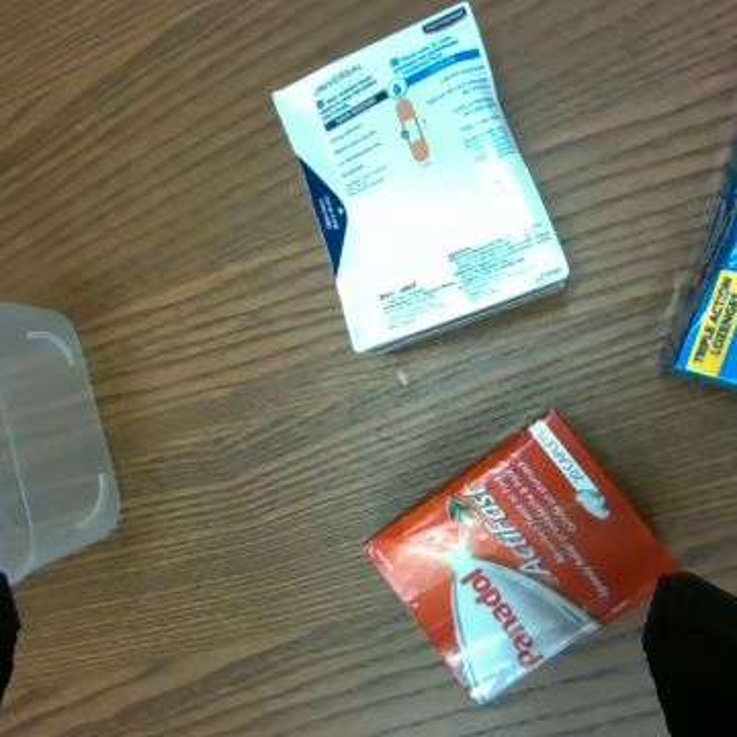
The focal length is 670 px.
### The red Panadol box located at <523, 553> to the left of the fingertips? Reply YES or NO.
NO

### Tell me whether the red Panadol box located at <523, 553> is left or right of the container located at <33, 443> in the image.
right

